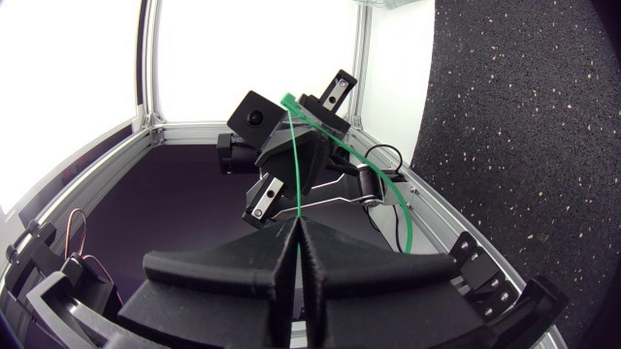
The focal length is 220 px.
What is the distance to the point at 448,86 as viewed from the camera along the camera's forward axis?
0.336m

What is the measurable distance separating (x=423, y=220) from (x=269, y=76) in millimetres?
635

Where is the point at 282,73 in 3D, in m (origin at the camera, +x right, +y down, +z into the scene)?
(-0.064, -0.310, 0.713)

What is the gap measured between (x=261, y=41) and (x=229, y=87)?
19.5cm

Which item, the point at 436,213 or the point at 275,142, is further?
the point at 436,213

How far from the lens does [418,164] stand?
17.49 inches

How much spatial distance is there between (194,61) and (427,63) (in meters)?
0.704

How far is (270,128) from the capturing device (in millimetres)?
210

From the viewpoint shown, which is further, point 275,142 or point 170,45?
point 170,45

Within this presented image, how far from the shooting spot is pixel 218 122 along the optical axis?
28.58 inches

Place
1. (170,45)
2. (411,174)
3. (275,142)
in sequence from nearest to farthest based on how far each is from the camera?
(275,142), (411,174), (170,45)

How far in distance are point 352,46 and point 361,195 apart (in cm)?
57.1

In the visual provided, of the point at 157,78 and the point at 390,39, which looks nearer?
the point at 390,39

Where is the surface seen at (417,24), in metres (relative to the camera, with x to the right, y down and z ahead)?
(0.283, -0.338, 0.403)

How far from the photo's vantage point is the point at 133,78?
1.766ft

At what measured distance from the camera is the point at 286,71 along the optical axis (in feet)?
2.337

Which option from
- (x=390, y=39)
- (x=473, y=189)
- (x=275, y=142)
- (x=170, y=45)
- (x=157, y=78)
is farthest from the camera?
(x=157, y=78)

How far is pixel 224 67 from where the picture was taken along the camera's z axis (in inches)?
26.38

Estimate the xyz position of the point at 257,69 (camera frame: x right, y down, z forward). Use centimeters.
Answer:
(-14.9, -32.1, 69.3)

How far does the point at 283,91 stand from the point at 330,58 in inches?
8.04

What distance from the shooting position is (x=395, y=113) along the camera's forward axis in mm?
554

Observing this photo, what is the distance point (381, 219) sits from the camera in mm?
621

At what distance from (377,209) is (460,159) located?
361 millimetres
